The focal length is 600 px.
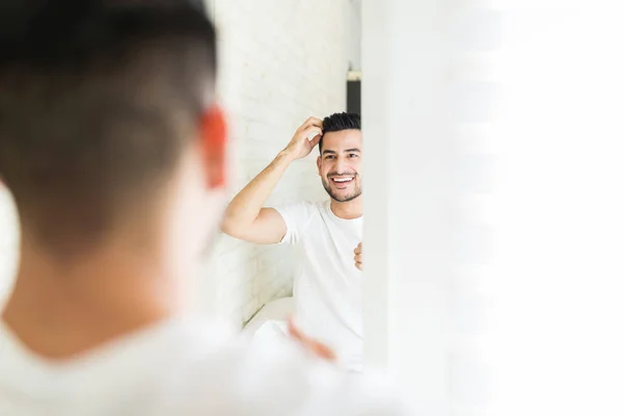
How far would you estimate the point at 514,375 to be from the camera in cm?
63

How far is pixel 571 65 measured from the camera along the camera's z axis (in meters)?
0.60

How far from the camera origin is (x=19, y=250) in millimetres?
449

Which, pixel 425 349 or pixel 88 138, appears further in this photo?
pixel 425 349

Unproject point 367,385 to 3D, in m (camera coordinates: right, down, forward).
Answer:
(0.04, 0.13, 0.46)

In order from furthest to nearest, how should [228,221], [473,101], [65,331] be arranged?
1. [228,221]
2. [473,101]
3. [65,331]

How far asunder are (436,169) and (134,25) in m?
0.35

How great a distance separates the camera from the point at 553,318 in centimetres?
62

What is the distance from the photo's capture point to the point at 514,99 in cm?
61

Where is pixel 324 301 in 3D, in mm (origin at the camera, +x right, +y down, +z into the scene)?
(46, 333, 2164)

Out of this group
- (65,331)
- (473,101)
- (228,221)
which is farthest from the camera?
(228,221)

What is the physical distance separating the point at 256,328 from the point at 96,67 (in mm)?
2009

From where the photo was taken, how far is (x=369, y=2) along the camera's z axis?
0.66 metres

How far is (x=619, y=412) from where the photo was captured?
1.99ft

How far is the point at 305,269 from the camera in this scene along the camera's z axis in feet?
7.32

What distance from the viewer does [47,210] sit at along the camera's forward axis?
0.43 metres

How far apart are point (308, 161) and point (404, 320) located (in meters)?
2.64

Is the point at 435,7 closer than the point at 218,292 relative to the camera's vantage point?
Yes

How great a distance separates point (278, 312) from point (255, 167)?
25.4 inches

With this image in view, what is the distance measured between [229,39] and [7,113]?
5.53ft

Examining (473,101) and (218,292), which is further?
(218,292)

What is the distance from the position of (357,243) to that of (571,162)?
1.56 m

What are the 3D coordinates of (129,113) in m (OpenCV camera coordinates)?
(-0.13, -0.07, 0.44)
